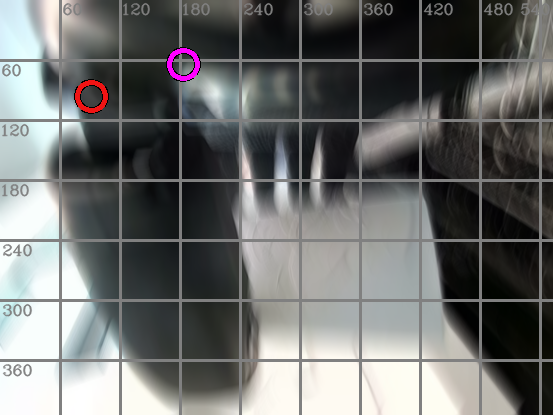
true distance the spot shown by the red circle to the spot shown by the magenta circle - 1.9 cm
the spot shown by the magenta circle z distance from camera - 4.2 cm
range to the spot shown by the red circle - 4.6 cm
